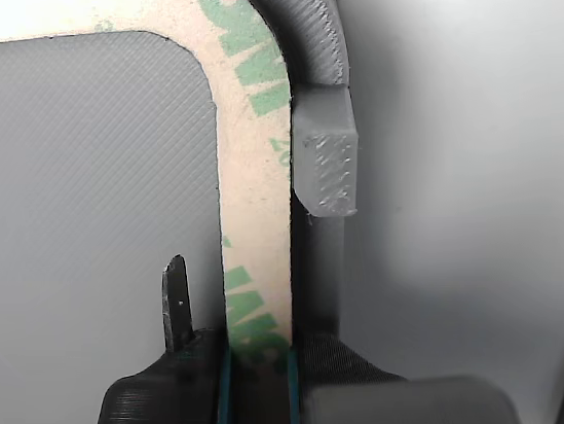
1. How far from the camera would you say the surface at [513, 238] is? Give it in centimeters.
Approx. 17.5 centimeters.
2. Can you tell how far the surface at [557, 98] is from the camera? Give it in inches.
Approx. 6.2 inches.
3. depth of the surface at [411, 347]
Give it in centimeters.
Approx. 19.2 centimeters.
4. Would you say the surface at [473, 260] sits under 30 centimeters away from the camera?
Yes.
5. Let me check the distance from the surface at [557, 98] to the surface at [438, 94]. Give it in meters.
Approx. 0.030 meters.
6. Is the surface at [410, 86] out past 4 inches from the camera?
Yes.
